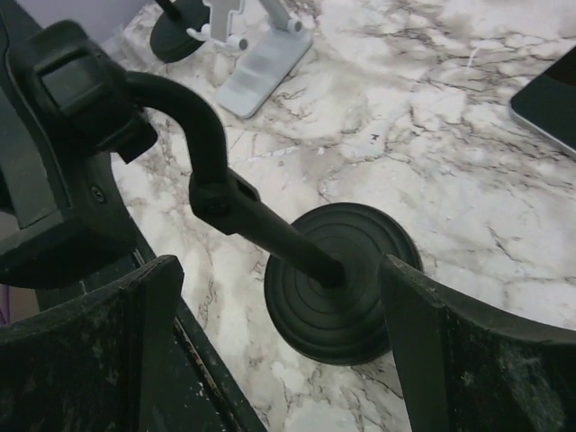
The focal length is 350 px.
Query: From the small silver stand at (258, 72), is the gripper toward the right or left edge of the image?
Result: right
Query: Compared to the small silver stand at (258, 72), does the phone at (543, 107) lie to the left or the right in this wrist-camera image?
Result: right
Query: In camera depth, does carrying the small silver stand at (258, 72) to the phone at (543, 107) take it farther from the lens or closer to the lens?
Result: closer
